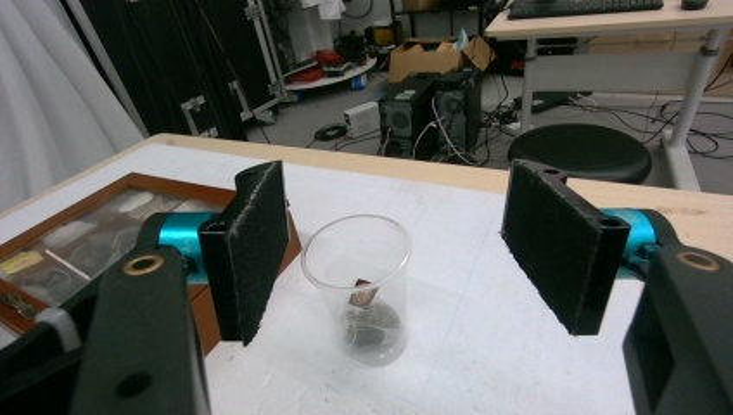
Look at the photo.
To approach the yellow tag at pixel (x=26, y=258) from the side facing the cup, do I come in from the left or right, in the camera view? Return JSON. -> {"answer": "right"}
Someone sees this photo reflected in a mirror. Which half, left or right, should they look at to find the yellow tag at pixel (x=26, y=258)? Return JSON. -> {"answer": "right"}
